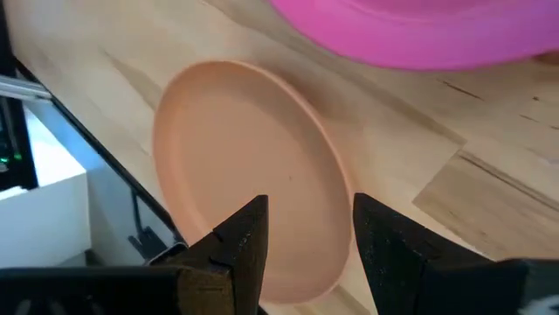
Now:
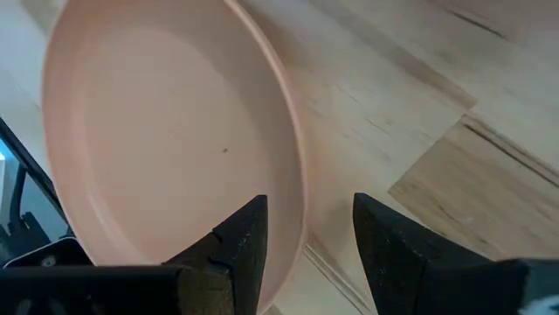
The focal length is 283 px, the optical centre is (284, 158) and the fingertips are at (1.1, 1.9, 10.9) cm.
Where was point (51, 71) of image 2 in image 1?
[159, 126]
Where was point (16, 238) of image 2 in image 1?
[145, 246]
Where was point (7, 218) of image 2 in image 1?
[135, 231]
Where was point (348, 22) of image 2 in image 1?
[370, 89]
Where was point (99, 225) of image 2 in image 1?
[200, 233]
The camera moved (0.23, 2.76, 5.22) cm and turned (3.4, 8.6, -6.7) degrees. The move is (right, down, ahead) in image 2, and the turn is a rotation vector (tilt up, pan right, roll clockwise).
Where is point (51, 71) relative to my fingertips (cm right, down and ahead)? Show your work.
Same point in image 1: (159, 126)
Lens distortion: small
Without the rotation = (159, 126) rotated by (-3.4, -8.6, 6.7) degrees = (109, 123)
Shift in x = 109 - 51 = 58 px
Pixels from centre = 109 - 284 = -175 px
Depth = (focal length * move right - pixels from centre * move ahead) / shift = (283 * 0.23 - (-175) * 5.22) / 58 = (65.09 - (-913.5)) / 58 = 978.59 / 58 = 16.9 cm
Right of the camera: about -14.1 cm
Down from the camera: about -5.3 cm
Offset = (right, down, depth) - fingertips = (-14.1, -5.3, 16.9) - (1.1, 1.9, 10.9) = (-15.2, -7.2, 6.0) cm
Between the fingers? no
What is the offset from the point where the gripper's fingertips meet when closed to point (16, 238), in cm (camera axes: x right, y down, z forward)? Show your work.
Same point in image 1: (145, 246)
Lens distortion: small
Without the rotation = (145, 246) rotated by (-3.4, -8.6, 6.7) degrees = (72, 253)
Shift in x = 72 - 16 = 56 px
Pixels from centre = 72 - 284 = -212 px
Depth = (focal length * move right - pixels from centre * move ahead) / shift = (283 * 0.23 - (-212) * 5.22) / 56 = (65.09 - (-1106.64)) / 56 = 1171.73 / 56 = 20.9 cm
Right of the camera: about -20.0 cm
Down from the camera: about 5.9 cm
Offset = (right, down, depth) - fingertips = (-20.0, 5.9, 20.9) - (1.1, 1.9, 10.9) = (-21.1, 4.0, 10.0) cm
Between the fingers? no
